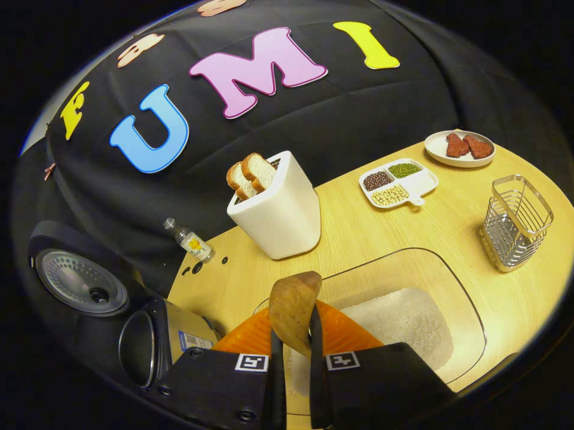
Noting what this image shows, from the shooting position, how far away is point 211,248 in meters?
0.577

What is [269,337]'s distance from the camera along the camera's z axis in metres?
0.085

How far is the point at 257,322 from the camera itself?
10.2cm

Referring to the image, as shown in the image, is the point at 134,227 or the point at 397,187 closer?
the point at 397,187

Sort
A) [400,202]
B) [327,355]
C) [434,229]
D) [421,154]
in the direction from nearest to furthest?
[327,355] < [434,229] < [400,202] < [421,154]

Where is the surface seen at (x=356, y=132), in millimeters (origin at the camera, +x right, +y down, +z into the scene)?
(226, -315, 552)

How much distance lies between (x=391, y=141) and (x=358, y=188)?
0.334 meters

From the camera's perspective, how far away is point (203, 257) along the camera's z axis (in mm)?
552

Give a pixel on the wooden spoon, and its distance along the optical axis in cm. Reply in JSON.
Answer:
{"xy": [294, 310], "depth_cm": 9.8}

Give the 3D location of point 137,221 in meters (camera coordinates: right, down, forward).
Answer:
(-0.621, 0.023, 0.610)

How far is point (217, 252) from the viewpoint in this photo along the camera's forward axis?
1.911 feet

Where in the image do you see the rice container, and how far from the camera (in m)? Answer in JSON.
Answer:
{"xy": [418, 280], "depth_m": 0.211}

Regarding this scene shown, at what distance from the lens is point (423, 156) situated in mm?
400

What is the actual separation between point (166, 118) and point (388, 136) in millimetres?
760

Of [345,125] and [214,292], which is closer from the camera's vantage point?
[214,292]

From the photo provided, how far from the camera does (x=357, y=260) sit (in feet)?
0.997

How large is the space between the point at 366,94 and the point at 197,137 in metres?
0.572

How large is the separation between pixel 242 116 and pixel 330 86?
0.295 meters

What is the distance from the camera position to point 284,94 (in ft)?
1.521
